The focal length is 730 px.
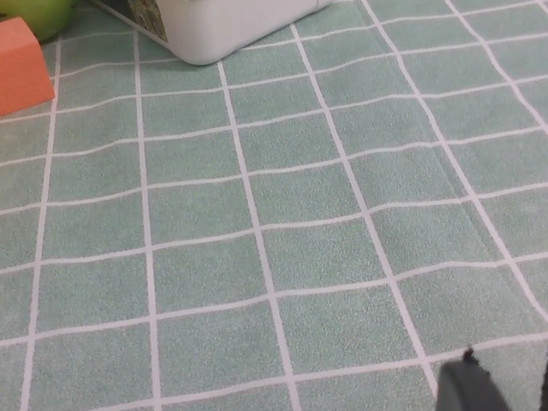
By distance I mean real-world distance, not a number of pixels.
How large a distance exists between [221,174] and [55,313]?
4.20 inches

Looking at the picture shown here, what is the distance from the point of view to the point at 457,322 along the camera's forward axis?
0.280 metres

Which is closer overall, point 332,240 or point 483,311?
point 483,311

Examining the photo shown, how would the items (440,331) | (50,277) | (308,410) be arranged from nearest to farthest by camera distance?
(308,410)
(440,331)
(50,277)

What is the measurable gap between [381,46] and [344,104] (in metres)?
0.062

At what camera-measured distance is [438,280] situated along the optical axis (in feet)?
0.971

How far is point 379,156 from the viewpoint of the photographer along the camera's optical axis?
35.9cm

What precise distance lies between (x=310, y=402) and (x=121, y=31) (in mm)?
301

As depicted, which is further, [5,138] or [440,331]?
[5,138]

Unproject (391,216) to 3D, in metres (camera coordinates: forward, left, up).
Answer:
(0.326, -0.051, -0.005)

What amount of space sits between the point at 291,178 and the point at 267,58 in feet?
0.369

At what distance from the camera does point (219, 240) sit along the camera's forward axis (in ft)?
1.050

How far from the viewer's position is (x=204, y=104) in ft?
1.321

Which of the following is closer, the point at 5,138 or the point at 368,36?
the point at 5,138

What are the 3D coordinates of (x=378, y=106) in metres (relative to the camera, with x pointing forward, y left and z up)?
(0.391, -0.054, 0.051)

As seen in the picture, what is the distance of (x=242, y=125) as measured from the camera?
0.386m

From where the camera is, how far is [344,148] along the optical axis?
0.365 meters

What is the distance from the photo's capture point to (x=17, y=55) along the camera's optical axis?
39.2 centimetres

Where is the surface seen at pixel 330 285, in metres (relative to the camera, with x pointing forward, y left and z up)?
(0.297, -0.023, -0.032)

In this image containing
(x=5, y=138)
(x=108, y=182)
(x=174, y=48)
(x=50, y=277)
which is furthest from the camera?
(x=174, y=48)

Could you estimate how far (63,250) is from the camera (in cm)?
32.1

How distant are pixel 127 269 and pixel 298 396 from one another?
0.097m

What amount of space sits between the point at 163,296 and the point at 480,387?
21.0cm
